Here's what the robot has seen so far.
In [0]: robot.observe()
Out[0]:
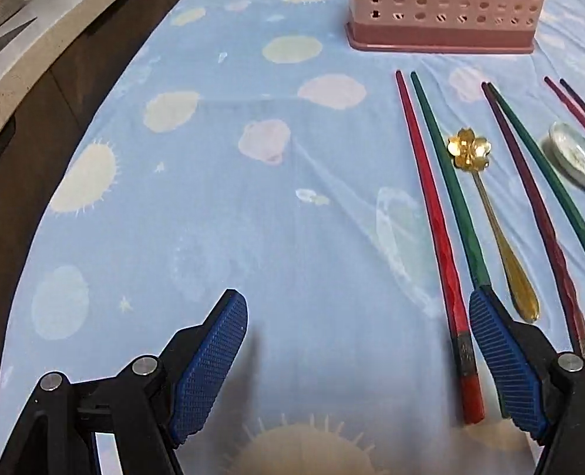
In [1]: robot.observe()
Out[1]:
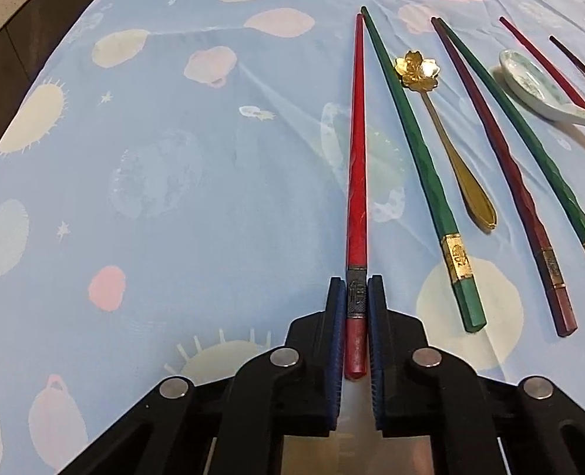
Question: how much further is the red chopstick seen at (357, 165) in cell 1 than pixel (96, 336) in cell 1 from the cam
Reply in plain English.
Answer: 3.0 cm, approximately.

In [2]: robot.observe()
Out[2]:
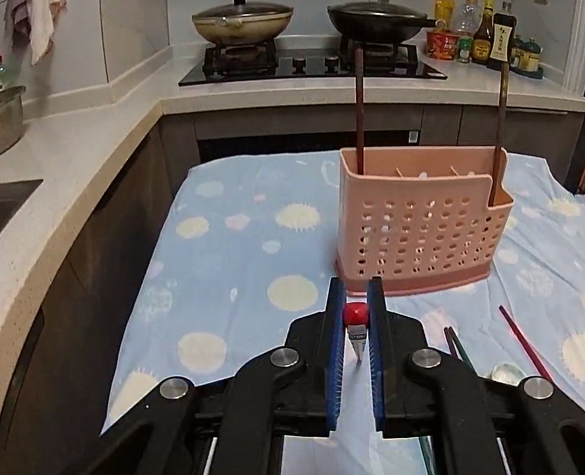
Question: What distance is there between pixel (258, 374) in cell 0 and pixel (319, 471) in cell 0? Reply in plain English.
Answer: Looks like 4.8 cm.

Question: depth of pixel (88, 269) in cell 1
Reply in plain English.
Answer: It's about 14.3 cm away.

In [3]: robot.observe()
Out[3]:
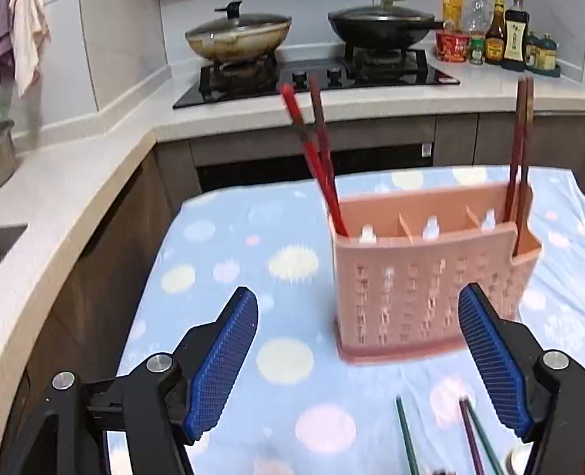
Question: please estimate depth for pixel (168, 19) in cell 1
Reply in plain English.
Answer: Approximately 23.9 cm.

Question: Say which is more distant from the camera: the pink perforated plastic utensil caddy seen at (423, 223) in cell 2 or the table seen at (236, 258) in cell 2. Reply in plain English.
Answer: The table, by depth.

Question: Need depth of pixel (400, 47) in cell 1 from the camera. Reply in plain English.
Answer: Depth: 20.6 cm.

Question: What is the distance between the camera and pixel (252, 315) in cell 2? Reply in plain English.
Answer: About 37.0 cm from the camera.

